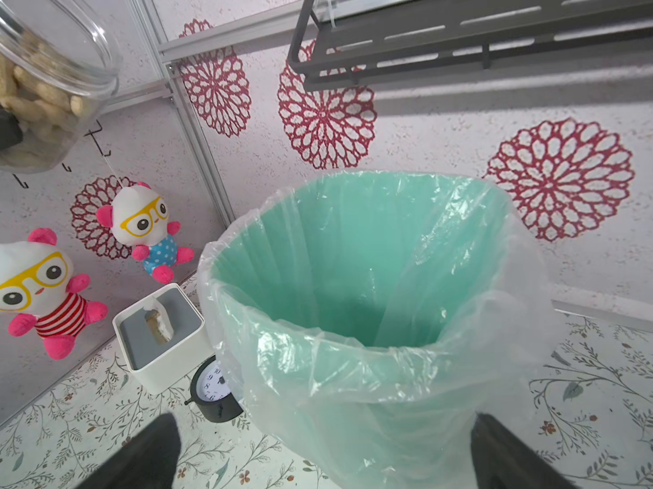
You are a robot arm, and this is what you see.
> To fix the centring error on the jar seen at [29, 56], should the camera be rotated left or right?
Left
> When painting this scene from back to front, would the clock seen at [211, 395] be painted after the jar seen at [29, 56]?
No
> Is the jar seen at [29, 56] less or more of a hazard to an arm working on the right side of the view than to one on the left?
Less
